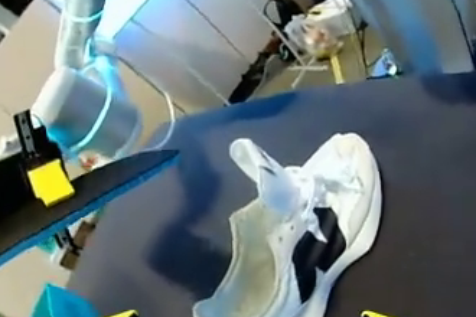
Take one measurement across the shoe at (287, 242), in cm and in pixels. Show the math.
Physical size: about 14.4 cm
Edges: (230, 229), (358, 258)
Size in pixels = sqrt((358 - 230)^2 + (258 - 229)^2) = 131 px
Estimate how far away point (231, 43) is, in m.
2.468
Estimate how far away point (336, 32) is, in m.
2.063
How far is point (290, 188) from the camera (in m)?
0.283
